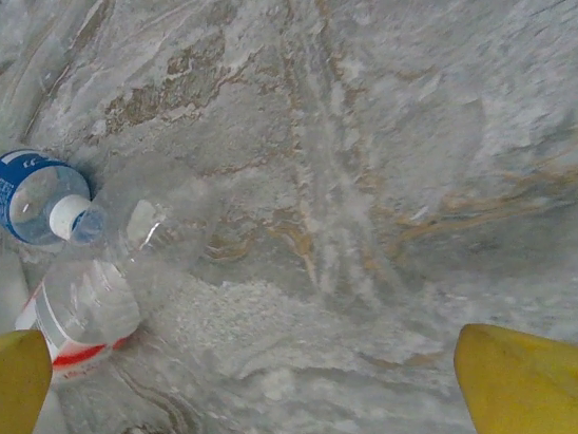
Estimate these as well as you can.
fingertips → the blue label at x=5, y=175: 0.259 m.
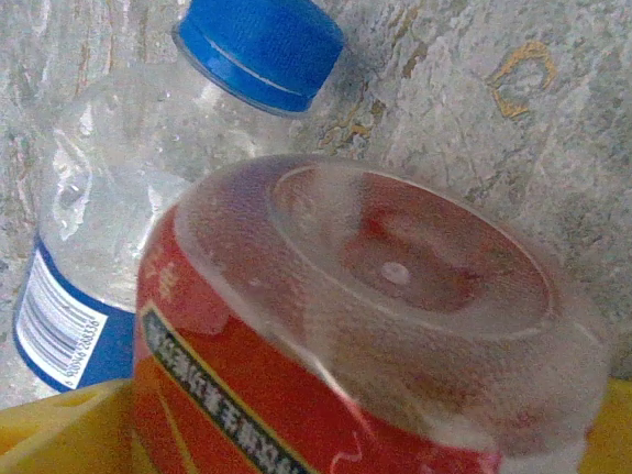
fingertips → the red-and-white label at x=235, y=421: 0.047 m.
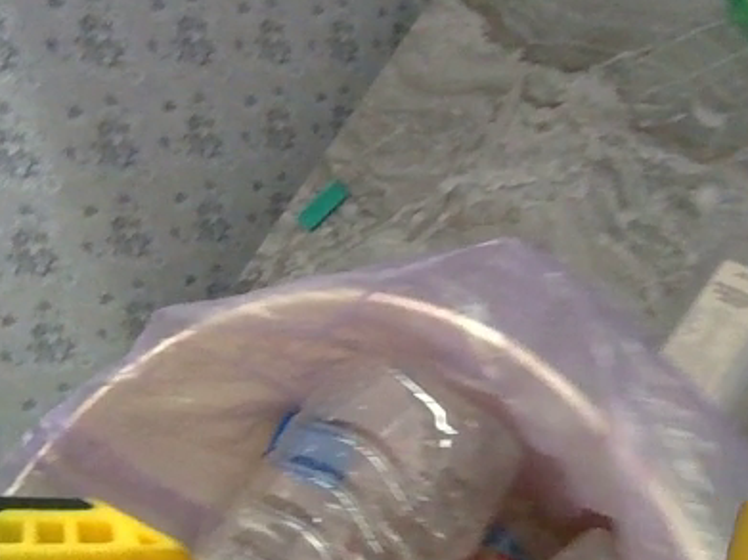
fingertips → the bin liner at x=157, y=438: 0.196 m.
